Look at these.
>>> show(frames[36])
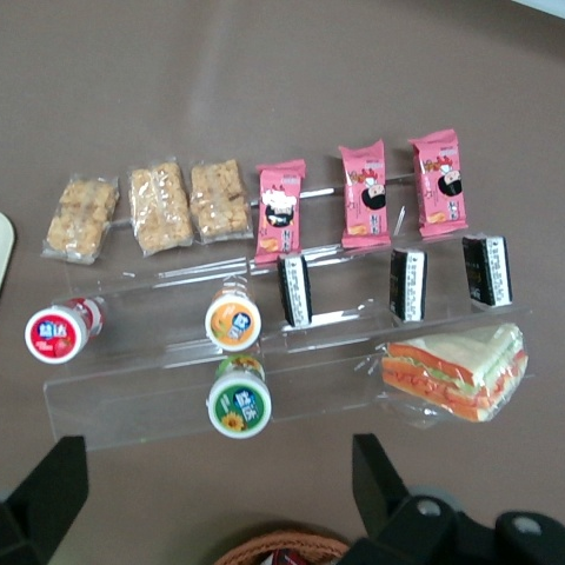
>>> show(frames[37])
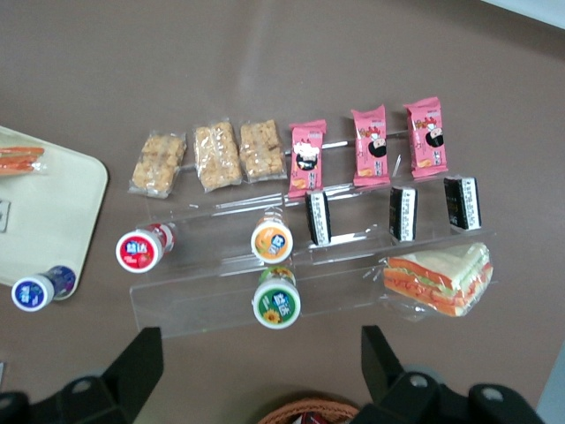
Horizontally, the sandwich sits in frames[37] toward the right.
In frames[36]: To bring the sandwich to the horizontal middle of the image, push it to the left.
